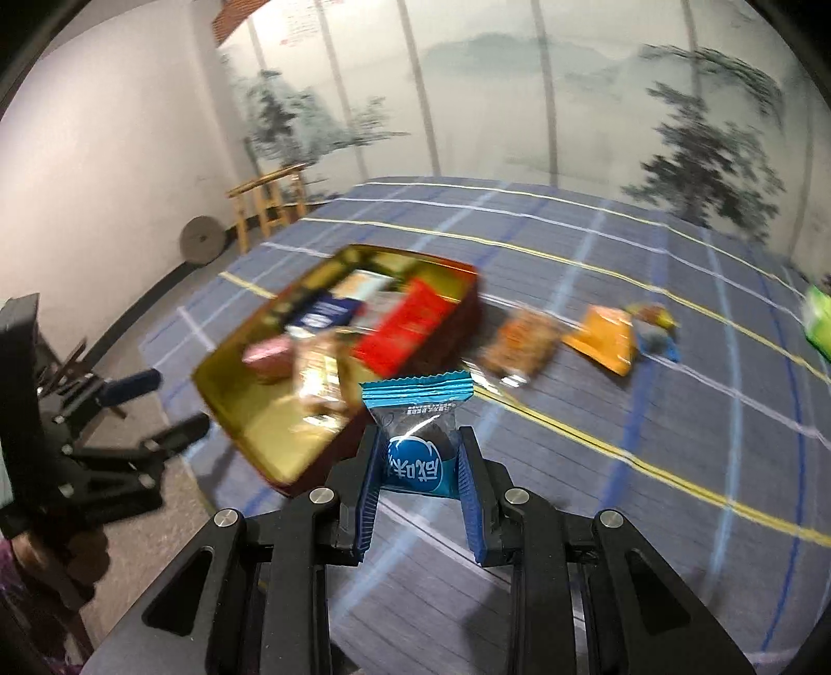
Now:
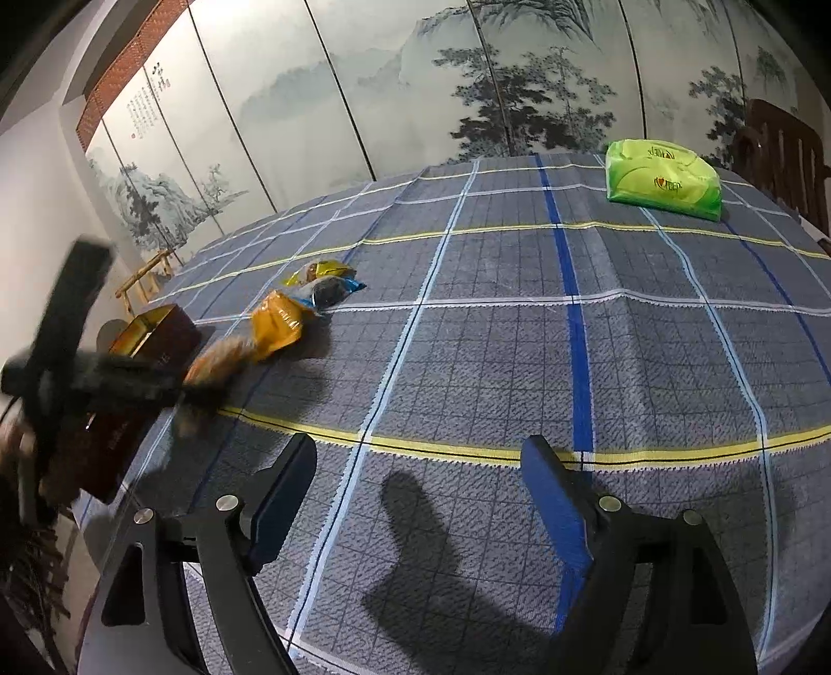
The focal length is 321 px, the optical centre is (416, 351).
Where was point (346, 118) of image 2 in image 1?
[543, 103]
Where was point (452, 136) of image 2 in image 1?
[642, 166]
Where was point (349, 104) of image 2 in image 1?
[552, 91]
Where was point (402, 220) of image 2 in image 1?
[682, 280]
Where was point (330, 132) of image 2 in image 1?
[523, 110]
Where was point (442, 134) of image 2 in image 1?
[634, 159]
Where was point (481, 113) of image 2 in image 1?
[675, 158]
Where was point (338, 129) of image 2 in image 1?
[533, 110]
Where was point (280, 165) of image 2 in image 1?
[456, 122]
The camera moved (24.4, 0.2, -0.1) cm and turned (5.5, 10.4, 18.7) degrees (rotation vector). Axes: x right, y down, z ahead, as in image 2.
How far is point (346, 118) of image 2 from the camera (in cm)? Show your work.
Match in image 1: (543, 103)
Lens distortion: too large to triangulate
Depth by eye: about 86.6 cm
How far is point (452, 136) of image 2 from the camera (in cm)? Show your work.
Match in image 1: (642, 166)
Lens distortion: too large to triangulate
Depth by eye: about 85.0 cm
